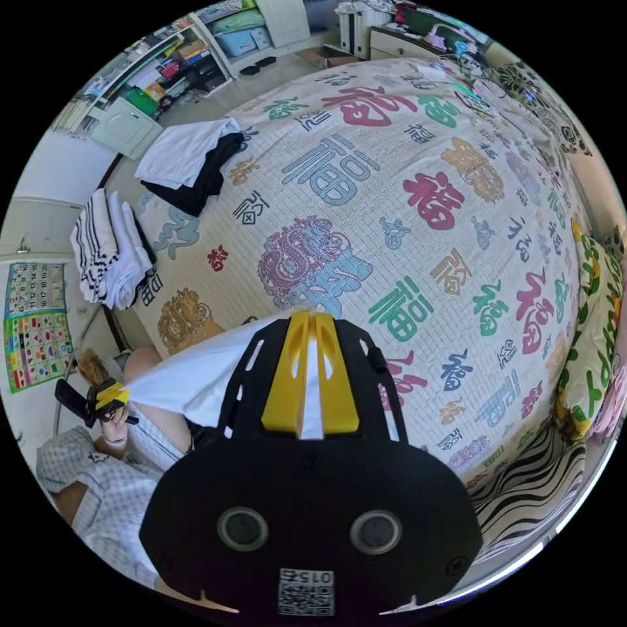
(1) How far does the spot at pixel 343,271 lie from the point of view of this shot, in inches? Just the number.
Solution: 13.6
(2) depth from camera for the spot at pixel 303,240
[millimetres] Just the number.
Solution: 343
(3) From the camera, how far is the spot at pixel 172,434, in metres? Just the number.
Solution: 0.380
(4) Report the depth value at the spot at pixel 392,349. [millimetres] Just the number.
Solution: 352
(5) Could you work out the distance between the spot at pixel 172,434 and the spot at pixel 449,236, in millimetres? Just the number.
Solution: 879
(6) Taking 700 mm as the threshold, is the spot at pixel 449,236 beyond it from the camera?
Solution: no
